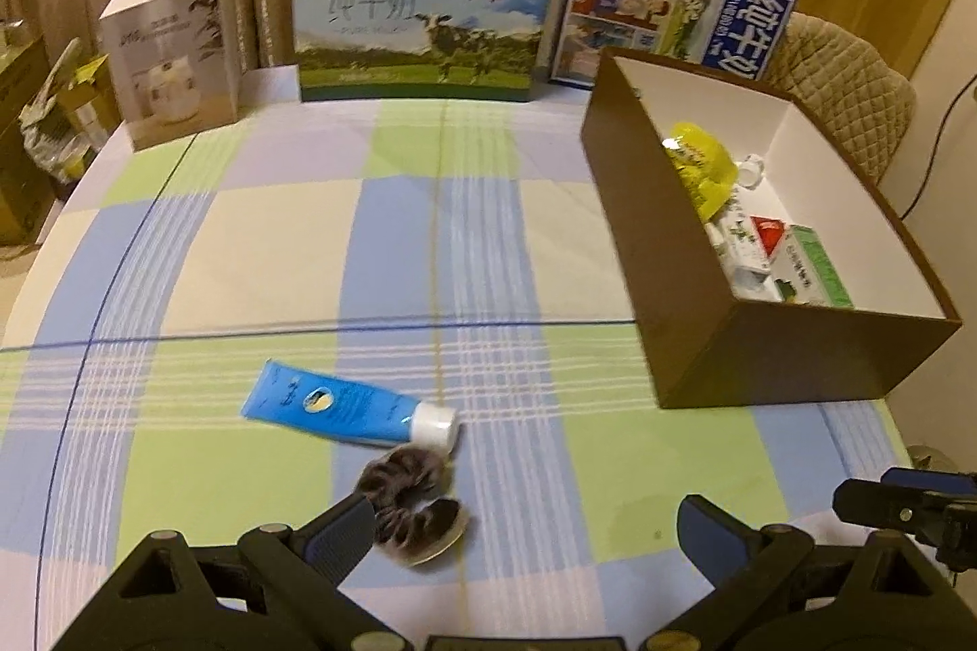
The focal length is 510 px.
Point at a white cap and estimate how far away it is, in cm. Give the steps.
Location: (435, 428)
Edge pixels: (411, 421), (457, 433)
Size in pixels = sqrt((457 - 411)^2 + (433 - 421)^2) = 48 px
Physical size ≈ 2.7 cm
Depth = focal length * physical size / size in pixels = 510 * 2.7 / 48 = 28.7 cm
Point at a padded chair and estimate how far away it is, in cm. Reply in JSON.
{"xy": [845, 92], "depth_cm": 61.3}
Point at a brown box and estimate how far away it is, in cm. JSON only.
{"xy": [683, 288], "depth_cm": 30.4}
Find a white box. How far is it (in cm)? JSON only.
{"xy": [175, 58], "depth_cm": 34.2}
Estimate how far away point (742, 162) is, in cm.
51.1
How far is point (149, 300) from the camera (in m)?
0.32
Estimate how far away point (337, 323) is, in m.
0.34
